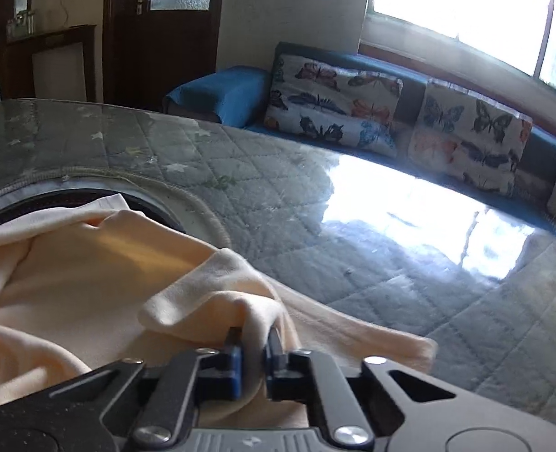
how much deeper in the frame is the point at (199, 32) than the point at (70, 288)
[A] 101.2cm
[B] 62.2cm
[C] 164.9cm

C

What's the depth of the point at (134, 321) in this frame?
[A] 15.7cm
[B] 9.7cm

A

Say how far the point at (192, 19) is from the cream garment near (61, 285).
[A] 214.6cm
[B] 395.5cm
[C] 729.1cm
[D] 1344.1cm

A

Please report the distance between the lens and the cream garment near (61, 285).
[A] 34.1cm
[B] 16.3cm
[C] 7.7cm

B

